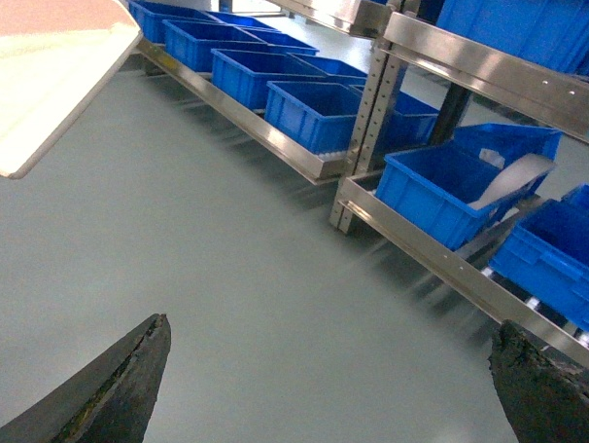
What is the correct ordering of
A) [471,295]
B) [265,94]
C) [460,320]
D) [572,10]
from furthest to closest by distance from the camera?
[265,94] > [460,320] > [471,295] > [572,10]

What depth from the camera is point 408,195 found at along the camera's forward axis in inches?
50.15

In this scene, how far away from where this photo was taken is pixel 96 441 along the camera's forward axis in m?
0.069

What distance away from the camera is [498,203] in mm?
1226

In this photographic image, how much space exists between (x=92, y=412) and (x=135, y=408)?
0.015 m

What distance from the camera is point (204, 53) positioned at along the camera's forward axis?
2037 mm

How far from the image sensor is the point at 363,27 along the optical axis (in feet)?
3.984

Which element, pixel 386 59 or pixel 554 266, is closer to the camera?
pixel 554 266

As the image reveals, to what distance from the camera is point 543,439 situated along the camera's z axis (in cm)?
7.9

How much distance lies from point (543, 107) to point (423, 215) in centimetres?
47.0

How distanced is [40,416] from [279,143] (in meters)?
1.623

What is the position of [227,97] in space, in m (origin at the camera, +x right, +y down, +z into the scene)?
(-0.317, -0.584, 1.858)

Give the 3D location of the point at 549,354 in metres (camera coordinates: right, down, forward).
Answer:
(0.052, 0.027, 0.079)

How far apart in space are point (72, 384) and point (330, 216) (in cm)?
171.2

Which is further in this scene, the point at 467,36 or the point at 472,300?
the point at 472,300

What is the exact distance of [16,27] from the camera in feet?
0.998

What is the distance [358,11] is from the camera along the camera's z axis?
1.162 meters

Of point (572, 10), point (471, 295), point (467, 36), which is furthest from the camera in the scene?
point (471, 295)

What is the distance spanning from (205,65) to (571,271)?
186.3 centimetres

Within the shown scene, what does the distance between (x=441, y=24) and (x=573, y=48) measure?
0.318 metres

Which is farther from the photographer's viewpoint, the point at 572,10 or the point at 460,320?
the point at 460,320

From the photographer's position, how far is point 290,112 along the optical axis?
1605 millimetres

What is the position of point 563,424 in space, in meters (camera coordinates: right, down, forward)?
(0.052, 0.039, 0.074)
